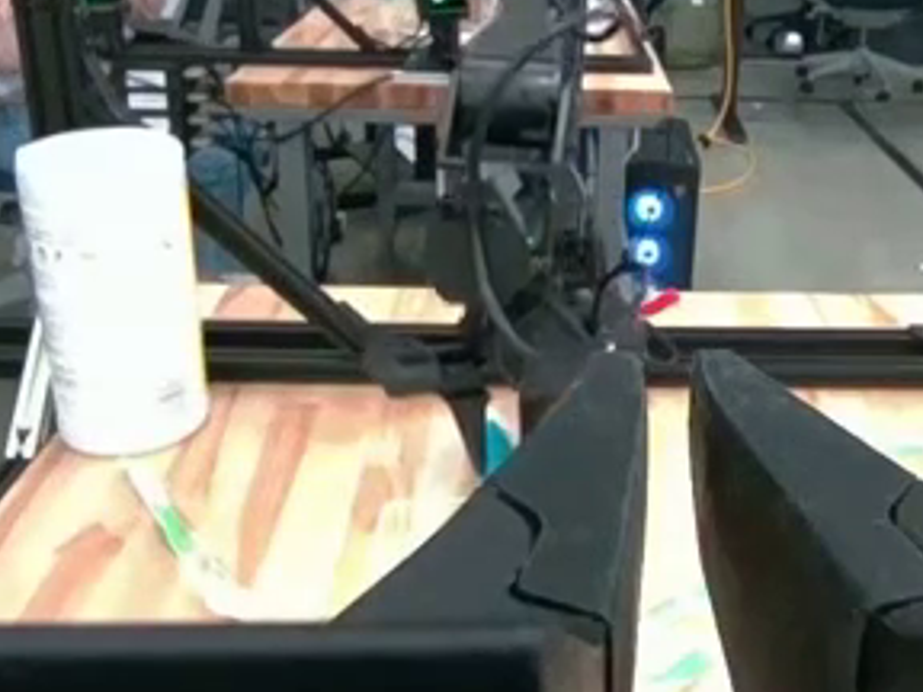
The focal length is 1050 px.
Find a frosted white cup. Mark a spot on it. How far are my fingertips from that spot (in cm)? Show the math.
Where the fingertips would meet: at (679, 410), depth: about 10.9 cm
Frosted white cup: at (110, 286), depth: about 68.7 cm
Forward = object depth - fingertip depth = 68.7 - 10.9 = 57.8 cm
Right of the fingertips: about -31.8 cm
Down from the fingertips: about 1.8 cm
Straight-line distance = sqrt(forward^2 + right^2 + down^2) = sqrt(57.8^2 + (-31.8)^2 + 1.8^2) = 66.0 cm
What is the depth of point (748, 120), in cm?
442.9
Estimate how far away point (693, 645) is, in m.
0.580
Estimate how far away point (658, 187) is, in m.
2.414
